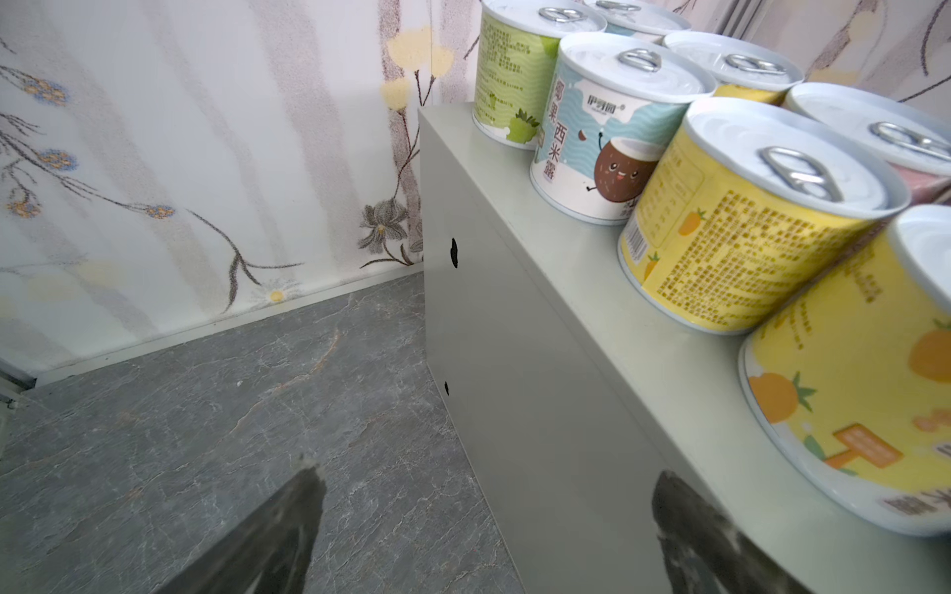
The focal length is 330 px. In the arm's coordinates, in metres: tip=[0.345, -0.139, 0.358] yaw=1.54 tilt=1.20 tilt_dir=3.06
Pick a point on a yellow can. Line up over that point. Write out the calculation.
Yellow can: at (764, 190)
Spot straight below the gripper: (444, 576)
Offset right in the picture ≈ 0.080 m
Offset up in the picture ≈ 0.063 m
Picture right, in the arm's axes = (cos(yaw), sin(yaw)) = (cos(1.54), sin(1.54)) = (0.031, 1.000)
Picture up, in the arm's axes = (-sin(yaw), cos(yaw)) = (-1.000, 0.031)
Move = offset right × picture right + offset up × picture up = 0.080 × (0.031, 1.000) + 0.063 × (-1.000, 0.031) = (-0.061, 0.082) m
Goal = tip + move = (0.345, -0.139) + (-0.061, 0.082) = (0.284, -0.057) m
Distance to move = √((-0.061)² + 0.082²) = 0.102 m
Lined up before the move (within 0.02 m)? 0.102 ≥ 0.02, so no
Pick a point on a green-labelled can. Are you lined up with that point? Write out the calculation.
Green-labelled can: at (523, 25)
Spot straight below the gripper: (444, 576)
Offset right in the picture ≈ 0.014 m
Offset up in the picture ≈ 0.189 m
Picture right, in the arm's axes = (cos(yaw), sin(yaw)) = (cos(1.54), sin(1.54)) = (0.031, 1.000)
Picture up, in the arm's axes = (-sin(yaw), cos(yaw)) = (-1.000, 0.031)
Move = offset right × picture right + offset up × picture up = 0.014 × (0.031, 1.000) + 0.189 × (-1.000, 0.031) = (-0.189, 0.020) m
Goal = tip + move = (0.345, -0.139) + (-0.189, 0.020) = (0.156, -0.119) m
Distance to move = √((-0.189)² + 0.020²) = 0.190 m
Lined up (within 0.02 m)? 0.190 ≥ 0.02, so no
